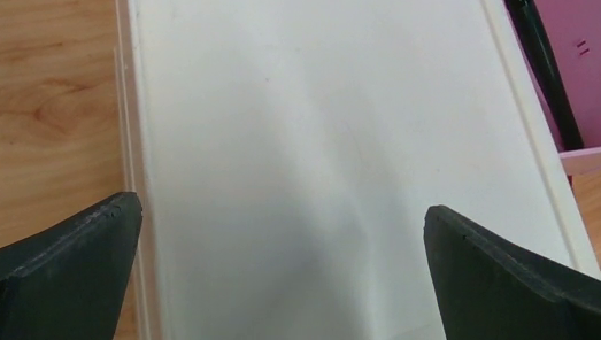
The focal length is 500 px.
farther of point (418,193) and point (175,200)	point (418,193)
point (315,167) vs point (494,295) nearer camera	point (494,295)
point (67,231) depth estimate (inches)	4.2
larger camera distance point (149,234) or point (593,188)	point (593,188)
